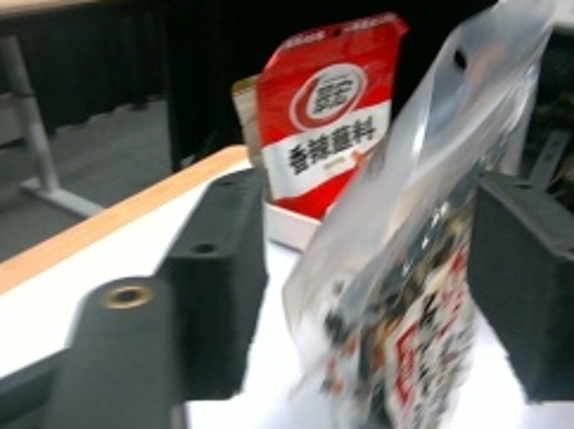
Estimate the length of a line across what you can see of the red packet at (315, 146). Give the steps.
Real span ≈ 18.0 cm
Edge pixels: (303, 213), (337, 24)
Span in pixels = √((337 - 303)² + (213 - 24)²) = 192 px
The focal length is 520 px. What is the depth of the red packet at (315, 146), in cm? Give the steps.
Distance = focal length × real span / span in pixels = 520 × 18.0 / 192 = 48.8 cm
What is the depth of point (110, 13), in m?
1.25
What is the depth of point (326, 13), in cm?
124.4
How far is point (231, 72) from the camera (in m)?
1.50
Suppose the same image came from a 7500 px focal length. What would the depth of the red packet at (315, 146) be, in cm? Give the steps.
Distance = focal length × real span / span in pixels = 7500 × 18.0 / 192 = 703.1 cm
